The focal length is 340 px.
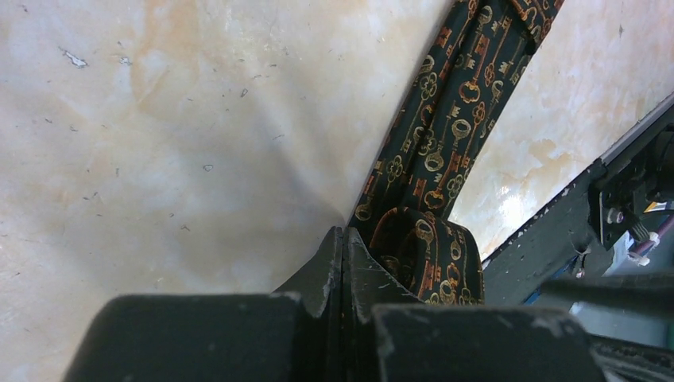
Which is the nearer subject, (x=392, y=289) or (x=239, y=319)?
(x=239, y=319)

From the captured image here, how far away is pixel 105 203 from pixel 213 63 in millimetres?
55

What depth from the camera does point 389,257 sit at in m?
0.137

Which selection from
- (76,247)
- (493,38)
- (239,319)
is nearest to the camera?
(239,319)

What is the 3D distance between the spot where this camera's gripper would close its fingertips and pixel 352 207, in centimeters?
1.4

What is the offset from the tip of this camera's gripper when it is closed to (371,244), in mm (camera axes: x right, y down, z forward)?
(13, 4, 2)

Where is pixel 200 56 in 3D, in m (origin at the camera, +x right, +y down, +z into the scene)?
(-0.045, -0.043, 0.109)

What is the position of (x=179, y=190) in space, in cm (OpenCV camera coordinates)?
(-5.5, 0.0, 11.5)

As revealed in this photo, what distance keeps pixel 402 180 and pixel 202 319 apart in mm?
137

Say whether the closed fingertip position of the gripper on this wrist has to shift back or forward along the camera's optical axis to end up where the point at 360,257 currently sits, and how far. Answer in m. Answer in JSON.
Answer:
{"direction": "back", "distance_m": 0.042}

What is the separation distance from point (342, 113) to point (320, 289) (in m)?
0.080

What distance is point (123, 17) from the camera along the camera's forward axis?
0.097m

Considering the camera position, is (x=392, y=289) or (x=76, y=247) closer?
(x=392, y=289)

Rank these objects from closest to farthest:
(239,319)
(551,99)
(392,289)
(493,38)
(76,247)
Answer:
(239,319) < (392,289) < (76,247) < (493,38) < (551,99)

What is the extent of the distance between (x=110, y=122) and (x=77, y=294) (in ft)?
0.180

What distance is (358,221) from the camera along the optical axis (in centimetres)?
15.3

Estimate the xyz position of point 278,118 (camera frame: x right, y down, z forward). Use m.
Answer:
(-0.024, -0.027, 0.127)

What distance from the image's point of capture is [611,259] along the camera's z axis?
0.312 m

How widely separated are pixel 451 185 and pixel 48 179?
15.5 cm

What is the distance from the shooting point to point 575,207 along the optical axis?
0.851ft

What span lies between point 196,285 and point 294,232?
0.041 meters

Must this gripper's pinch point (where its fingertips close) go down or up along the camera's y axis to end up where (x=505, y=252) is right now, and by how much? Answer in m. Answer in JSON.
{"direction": "down", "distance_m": 0.021}

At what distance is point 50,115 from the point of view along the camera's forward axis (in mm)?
94

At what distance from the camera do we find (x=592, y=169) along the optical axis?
261 millimetres

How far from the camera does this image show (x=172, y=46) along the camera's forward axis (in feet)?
0.343

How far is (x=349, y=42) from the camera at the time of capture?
0.134 m

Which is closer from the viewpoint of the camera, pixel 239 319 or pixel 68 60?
pixel 239 319
